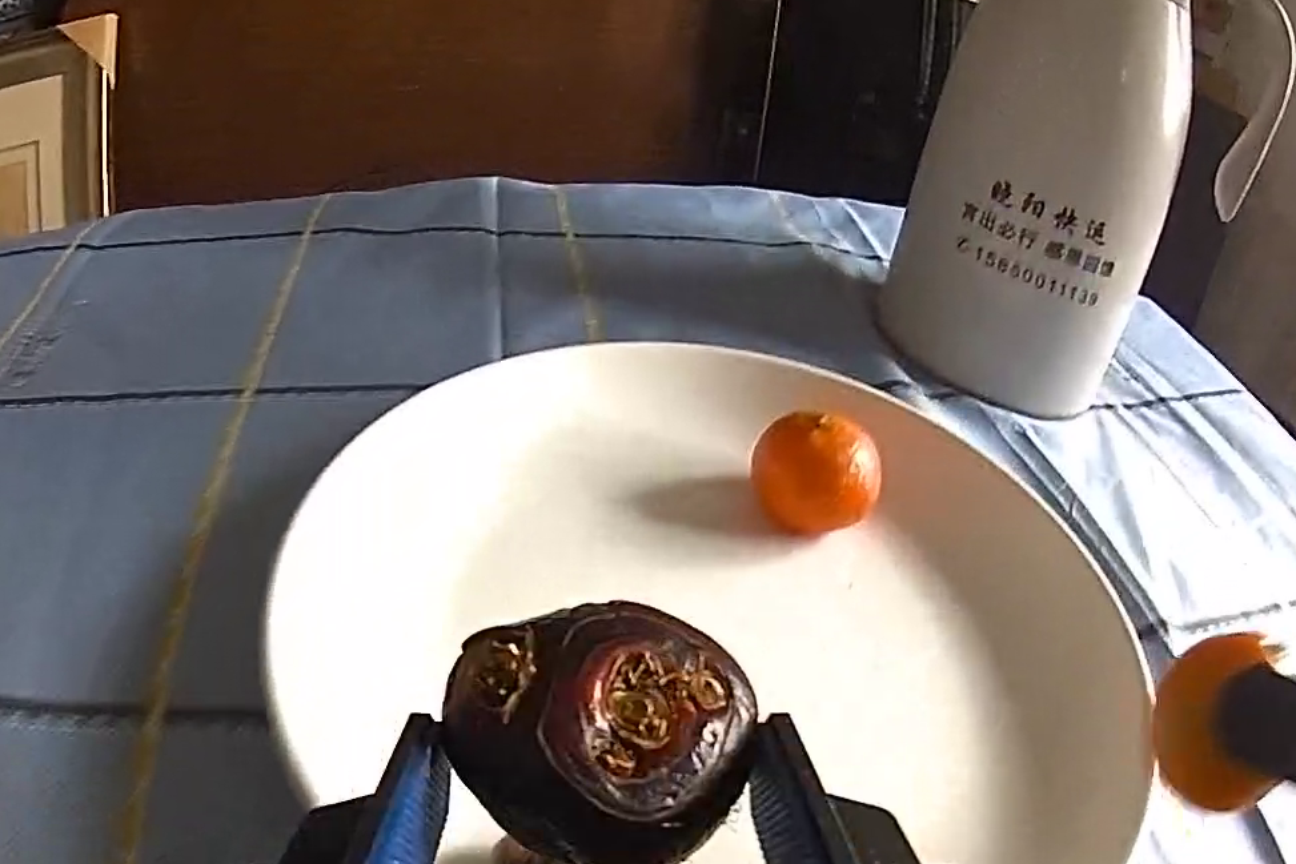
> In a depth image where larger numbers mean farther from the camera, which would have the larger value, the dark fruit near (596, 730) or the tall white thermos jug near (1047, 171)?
the tall white thermos jug
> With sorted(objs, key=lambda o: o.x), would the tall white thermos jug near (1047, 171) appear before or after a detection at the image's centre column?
after
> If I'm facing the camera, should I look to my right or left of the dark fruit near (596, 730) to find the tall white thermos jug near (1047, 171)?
left
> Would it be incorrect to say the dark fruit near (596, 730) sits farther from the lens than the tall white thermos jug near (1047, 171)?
yes
